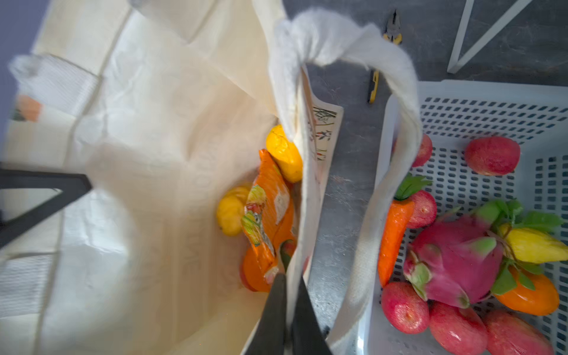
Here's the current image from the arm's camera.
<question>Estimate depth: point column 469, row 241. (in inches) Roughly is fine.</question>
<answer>Somewhere near 9 inches.</answer>
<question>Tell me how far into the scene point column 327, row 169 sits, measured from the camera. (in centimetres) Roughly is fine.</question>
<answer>The camera is 36 centimetres from point column 327, row 169.</answer>
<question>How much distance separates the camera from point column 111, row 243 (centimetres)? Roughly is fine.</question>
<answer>Estimated at 18 centimetres.</answer>
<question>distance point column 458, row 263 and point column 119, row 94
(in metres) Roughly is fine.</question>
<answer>I get 0.38 metres.</answer>
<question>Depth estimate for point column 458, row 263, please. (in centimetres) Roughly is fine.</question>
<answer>Roughly 23 centimetres.</answer>
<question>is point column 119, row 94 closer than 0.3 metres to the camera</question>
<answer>Yes</answer>
